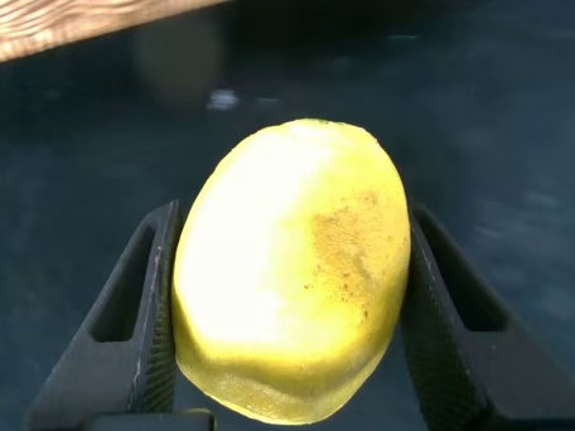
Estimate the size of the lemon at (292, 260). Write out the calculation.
Physical size ≈ 6.7 cm
Edge pixels: (254, 417), (327, 123)
Apparent size = √((327 − 254)² + (417 − 123)²) = 303 px
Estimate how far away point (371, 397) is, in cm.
16.7
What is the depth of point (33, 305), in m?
0.146
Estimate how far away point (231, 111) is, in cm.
13.8
